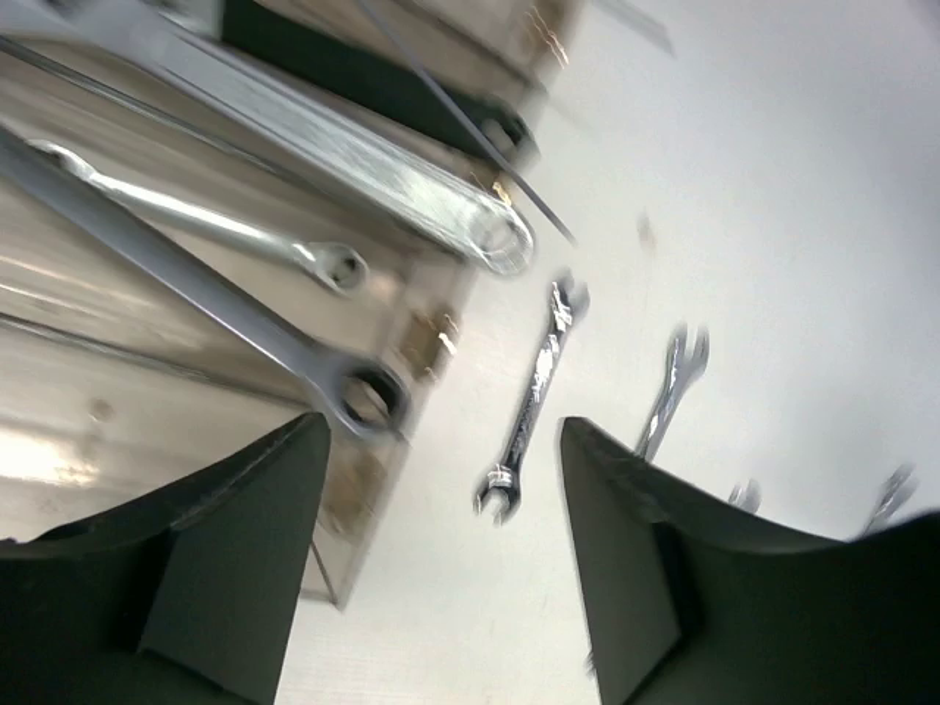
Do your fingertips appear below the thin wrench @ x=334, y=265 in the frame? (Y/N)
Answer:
Y.
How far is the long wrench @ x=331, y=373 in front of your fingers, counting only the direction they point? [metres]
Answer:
Still 0.055 m.
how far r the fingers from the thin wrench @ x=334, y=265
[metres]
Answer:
Looks like 0.149 m.
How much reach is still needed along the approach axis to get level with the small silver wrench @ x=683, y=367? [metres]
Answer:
About 0.163 m.
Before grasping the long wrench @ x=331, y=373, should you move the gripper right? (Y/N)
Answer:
N
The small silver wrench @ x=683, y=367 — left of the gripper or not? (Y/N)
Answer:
N
